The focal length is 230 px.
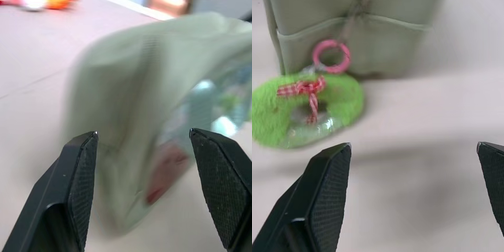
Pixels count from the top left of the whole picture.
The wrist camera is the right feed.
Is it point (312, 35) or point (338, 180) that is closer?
point (338, 180)

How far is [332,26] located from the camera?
0.144 metres

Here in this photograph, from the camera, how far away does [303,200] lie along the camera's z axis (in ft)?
0.209

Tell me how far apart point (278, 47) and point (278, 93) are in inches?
1.13

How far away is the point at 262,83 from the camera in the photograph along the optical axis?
177 millimetres

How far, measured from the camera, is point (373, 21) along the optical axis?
0.147 m

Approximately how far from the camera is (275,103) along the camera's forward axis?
0.153 meters

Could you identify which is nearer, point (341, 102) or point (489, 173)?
point (489, 173)

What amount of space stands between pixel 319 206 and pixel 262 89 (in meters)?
0.115

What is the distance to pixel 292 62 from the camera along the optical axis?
6.21 inches

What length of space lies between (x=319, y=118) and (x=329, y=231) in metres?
0.106

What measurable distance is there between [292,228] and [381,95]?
0.145 metres

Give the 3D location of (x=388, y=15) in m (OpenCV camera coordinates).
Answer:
(0.007, -0.070, 0.145)

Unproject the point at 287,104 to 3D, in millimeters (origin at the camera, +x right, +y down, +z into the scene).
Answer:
(-60, -14, 156)

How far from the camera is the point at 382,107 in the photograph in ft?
0.620

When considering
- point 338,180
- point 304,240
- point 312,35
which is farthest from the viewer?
point 312,35

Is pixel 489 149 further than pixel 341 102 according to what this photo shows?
No

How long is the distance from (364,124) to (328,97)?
3.5 cm

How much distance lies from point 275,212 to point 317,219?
0.45 inches

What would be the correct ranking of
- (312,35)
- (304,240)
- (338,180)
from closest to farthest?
(304,240), (338,180), (312,35)

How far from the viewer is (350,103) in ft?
0.568

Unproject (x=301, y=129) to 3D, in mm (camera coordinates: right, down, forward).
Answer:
(-53, 3, 164)

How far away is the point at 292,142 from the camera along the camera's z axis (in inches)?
6.44
